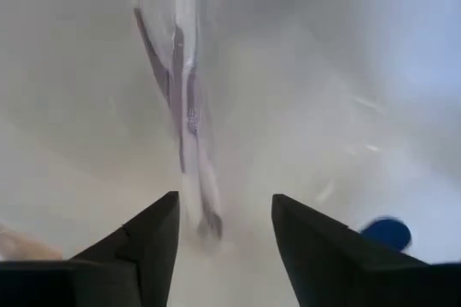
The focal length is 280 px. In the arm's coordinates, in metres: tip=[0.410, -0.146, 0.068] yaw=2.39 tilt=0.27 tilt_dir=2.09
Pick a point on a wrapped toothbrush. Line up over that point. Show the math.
Wrapped toothbrush: pixel (185, 111)
Where the gripper would land: (200, 160)
Error right in the image ≈ -0.007 m
Error up in the image ≈ 0.028 m
Image right, in the arm's axes = (cos(yaw), sin(yaw)) = (cos(2.39), sin(2.39)) = (-0.731, 0.683)
Image up, in the arm's axes = (-sin(yaw), cos(yaw)) = (-0.683, -0.731)
Move = error right · image right + error up · image up = -0.007 · (-0.731, 0.683) + 0.028 · (-0.683, -0.731) = (-0.014, -0.025) m
Target = tip + move = (0.410, -0.146) + (-0.014, -0.025) = (0.396, -0.171) m
Length of the move = √((-0.014)² + (-0.025)²) = 0.029 m
Lined up before the move (within 0.02 m)? 0.029 ≥ 0.02, so no
